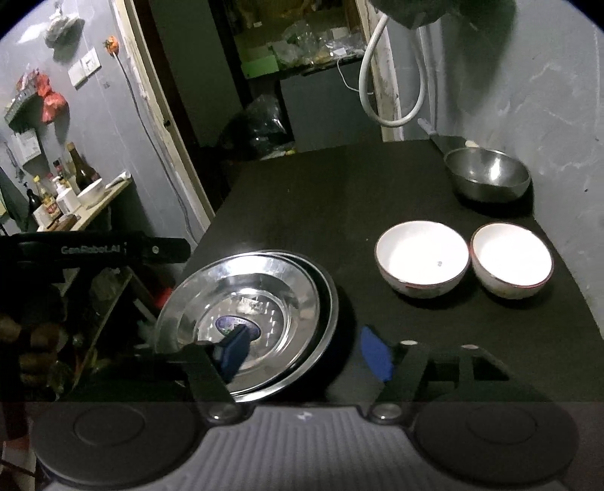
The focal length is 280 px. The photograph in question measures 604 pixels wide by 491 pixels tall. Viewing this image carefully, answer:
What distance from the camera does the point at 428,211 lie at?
0.320m

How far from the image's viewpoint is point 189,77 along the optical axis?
1.325 meters

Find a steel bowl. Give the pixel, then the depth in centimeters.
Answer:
(487, 173), 31.9 centimeters

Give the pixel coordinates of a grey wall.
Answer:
(558, 113)

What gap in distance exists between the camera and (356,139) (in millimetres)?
1122

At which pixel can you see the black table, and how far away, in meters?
(339, 195), 0.391 meters

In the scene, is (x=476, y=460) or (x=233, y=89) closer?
(x=476, y=460)

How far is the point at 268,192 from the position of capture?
45.1 cm

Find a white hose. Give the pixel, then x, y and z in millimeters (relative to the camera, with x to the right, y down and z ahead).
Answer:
(363, 94), at (136, -396, 566)

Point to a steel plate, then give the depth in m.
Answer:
(245, 302), 0.258 m

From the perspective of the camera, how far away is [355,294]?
0.829 feet

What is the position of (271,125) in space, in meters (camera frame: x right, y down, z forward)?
(-0.222, -0.879, 1.640)

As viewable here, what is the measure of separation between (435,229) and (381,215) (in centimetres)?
10.5

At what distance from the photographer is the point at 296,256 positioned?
0.265m

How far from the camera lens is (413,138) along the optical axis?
0.708 metres

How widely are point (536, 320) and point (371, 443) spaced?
0.228 m

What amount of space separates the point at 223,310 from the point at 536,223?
376 millimetres

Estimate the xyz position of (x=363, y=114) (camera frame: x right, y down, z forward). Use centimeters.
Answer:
(23.9, -61.3, 103.4)

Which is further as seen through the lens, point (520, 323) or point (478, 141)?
point (478, 141)

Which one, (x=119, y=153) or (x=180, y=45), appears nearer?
(x=119, y=153)

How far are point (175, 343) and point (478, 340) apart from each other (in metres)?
0.263

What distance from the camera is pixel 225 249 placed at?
0.355m
